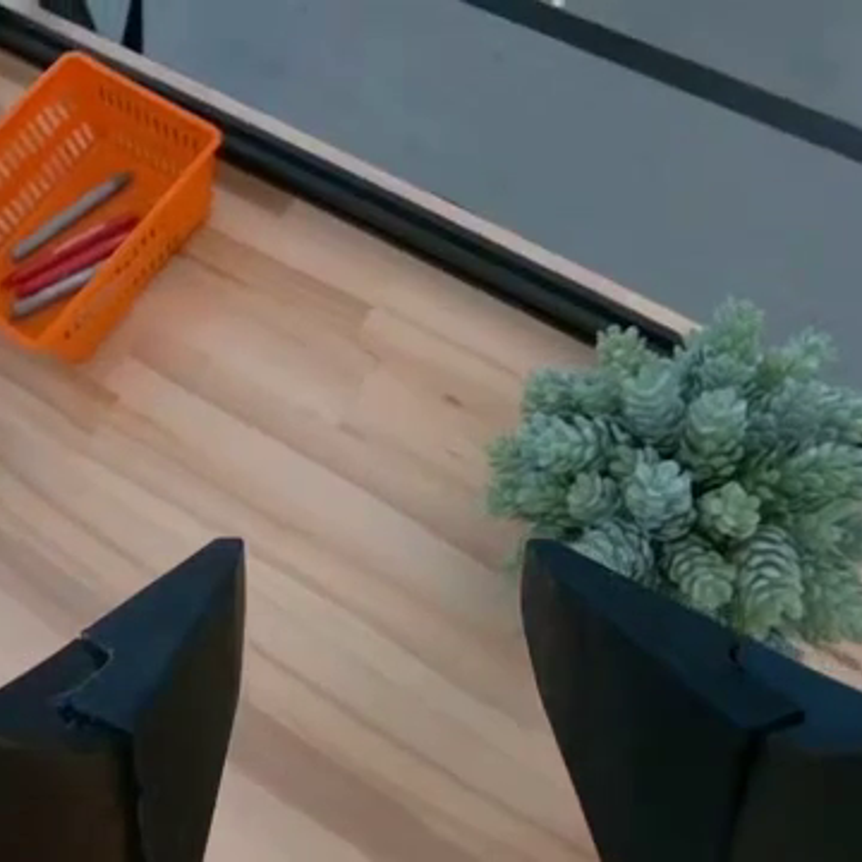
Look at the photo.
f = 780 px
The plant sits 0.190 m from the gripper's fingertips.
